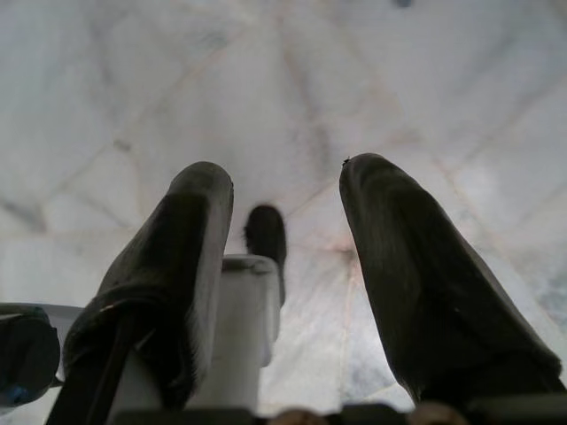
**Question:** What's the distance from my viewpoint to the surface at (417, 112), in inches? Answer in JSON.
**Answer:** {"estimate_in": 23.3}

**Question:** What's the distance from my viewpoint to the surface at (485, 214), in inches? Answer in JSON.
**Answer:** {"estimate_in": 23.6}

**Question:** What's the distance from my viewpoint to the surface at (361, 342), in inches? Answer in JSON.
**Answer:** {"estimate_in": 24.6}

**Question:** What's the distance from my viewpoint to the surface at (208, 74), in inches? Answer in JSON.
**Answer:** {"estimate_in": 24.2}

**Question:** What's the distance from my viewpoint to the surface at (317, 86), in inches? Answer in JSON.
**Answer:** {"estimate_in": 23.7}

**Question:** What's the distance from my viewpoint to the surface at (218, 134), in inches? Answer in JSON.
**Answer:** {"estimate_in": 24.4}

